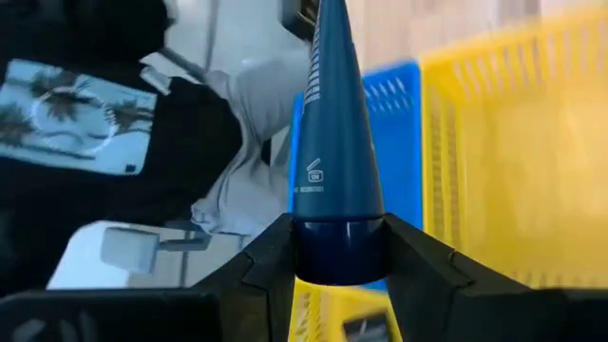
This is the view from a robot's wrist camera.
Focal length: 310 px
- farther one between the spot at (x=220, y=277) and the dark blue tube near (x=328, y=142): the dark blue tube near (x=328, y=142)
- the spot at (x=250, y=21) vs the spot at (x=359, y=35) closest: the spot at (x=359, y=35)
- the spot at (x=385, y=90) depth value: 241 millimetres
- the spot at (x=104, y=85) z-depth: 592 millimetres
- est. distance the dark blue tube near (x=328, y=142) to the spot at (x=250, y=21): 2034 millimetres
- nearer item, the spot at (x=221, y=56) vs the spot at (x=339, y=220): the spot at (x=339, y=220)
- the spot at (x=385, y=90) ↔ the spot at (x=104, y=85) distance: 582 millimetres
